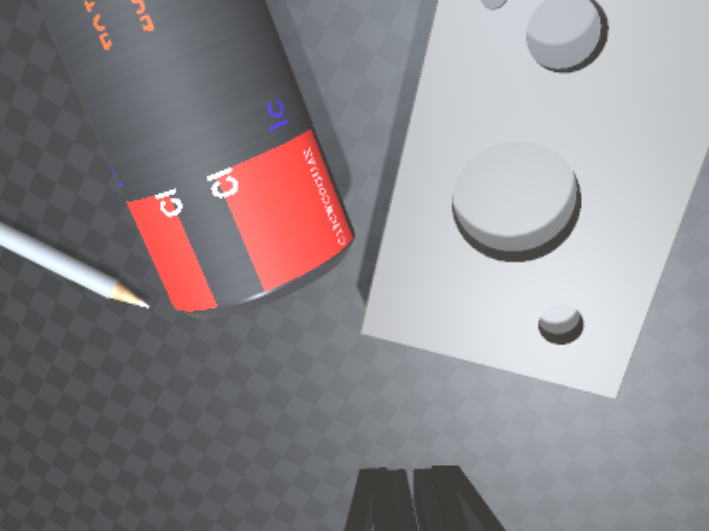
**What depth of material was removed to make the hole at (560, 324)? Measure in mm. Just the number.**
9

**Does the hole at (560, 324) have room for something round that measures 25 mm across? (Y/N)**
N.

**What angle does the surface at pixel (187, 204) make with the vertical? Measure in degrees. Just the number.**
86

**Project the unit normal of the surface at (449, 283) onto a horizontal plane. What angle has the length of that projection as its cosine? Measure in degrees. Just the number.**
90

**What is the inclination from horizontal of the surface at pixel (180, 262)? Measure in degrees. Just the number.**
24

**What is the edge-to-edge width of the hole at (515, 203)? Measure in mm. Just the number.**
41

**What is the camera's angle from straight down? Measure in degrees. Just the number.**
21

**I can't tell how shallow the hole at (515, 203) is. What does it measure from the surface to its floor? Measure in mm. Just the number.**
12

